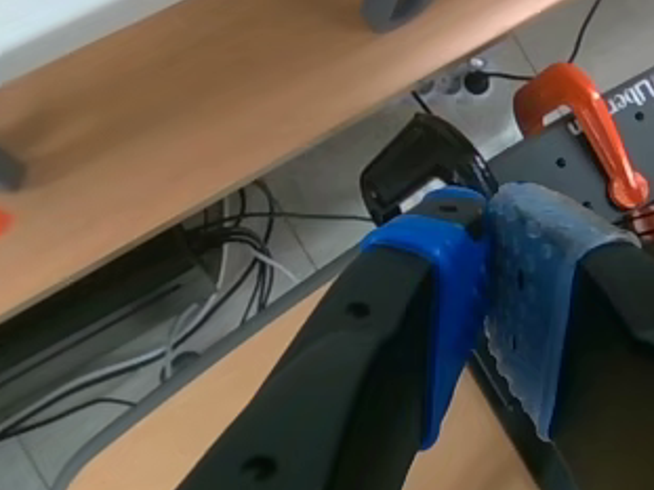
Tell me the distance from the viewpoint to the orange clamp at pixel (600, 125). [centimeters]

Maybe 46.6 centimeters.

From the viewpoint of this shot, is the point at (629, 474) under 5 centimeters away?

Nope

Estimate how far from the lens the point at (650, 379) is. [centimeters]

8.2 centimeters from the camera.

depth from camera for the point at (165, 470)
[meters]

0.454 meters from the camera.

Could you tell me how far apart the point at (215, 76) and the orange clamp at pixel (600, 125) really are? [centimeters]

Best guess: 22.7 centimeters.

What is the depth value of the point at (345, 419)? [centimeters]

It's about 7.5 centimeters away.

